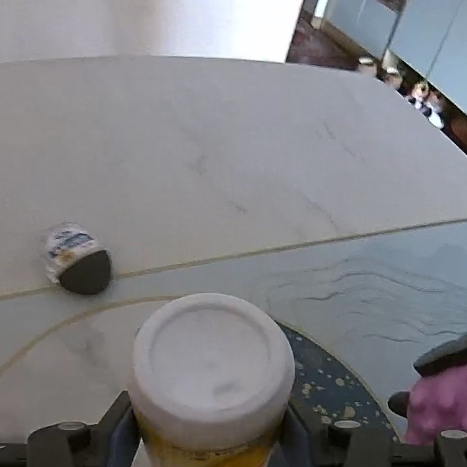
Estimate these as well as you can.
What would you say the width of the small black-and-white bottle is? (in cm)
That'd be about 4.7 centimetres.
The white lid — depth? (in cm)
11.3 centimetres from the camera.
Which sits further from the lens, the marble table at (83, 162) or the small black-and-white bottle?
The marble table is more distant.
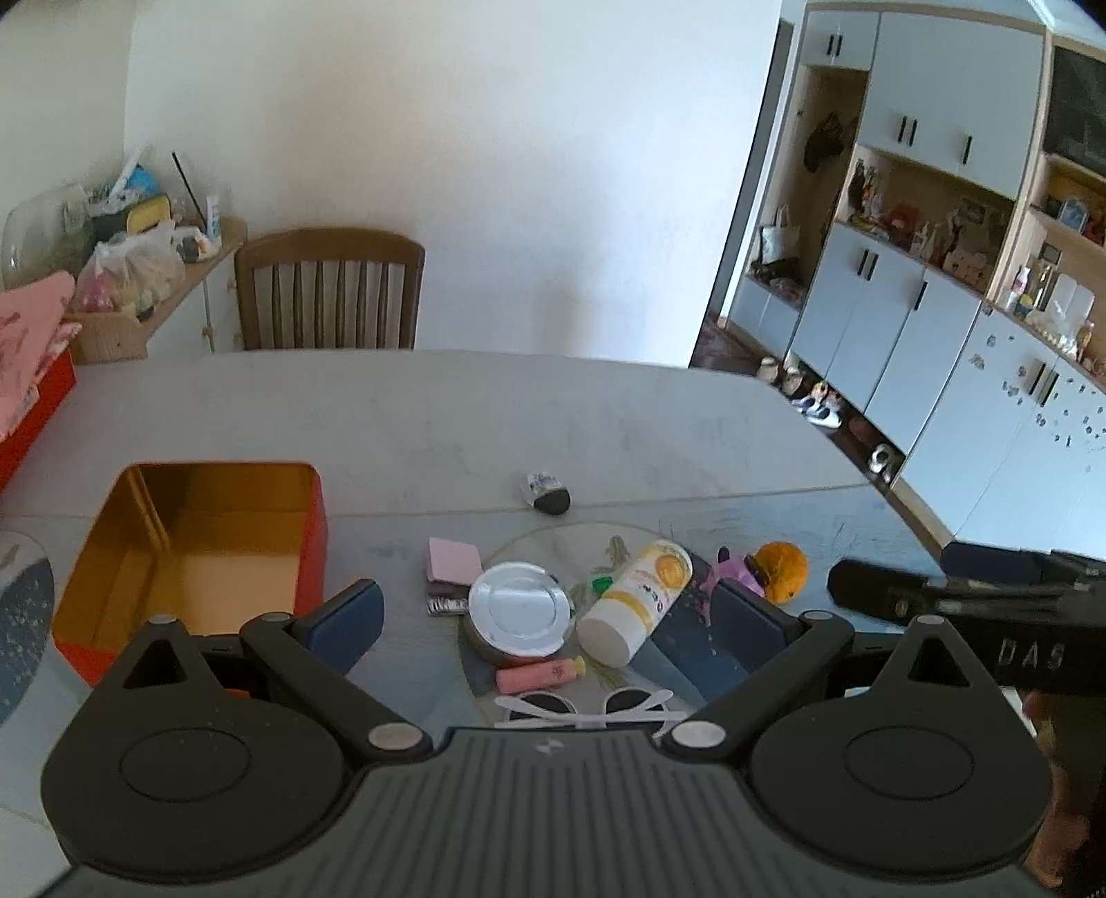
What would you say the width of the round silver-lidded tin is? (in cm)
That'd be about 7.3 centimetres.
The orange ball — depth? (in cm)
39.8 centimetres from the camera.
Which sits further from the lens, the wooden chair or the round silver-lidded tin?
The wooden chair is more distant.
